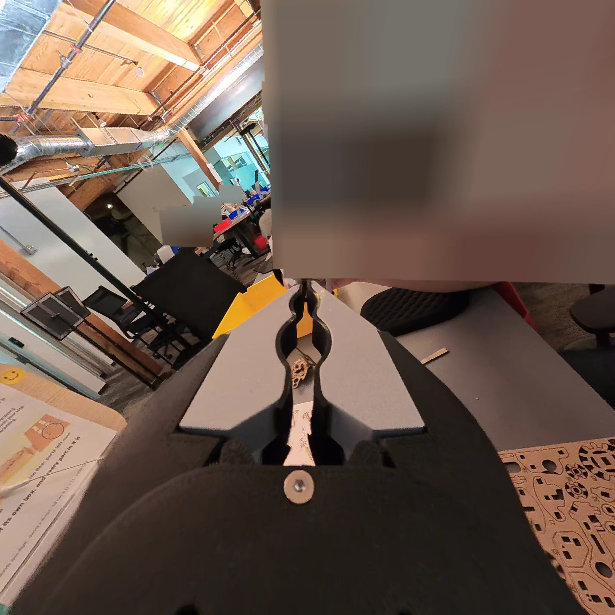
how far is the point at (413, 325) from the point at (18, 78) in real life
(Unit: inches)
approx. 199.9 in
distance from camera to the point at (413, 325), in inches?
approx. 16.8 in
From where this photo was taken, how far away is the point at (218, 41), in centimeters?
approx. 462.5 cm
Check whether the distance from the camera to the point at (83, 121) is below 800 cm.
yes
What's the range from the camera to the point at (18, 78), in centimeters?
approx. 296.5 cm
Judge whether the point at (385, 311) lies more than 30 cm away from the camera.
yes
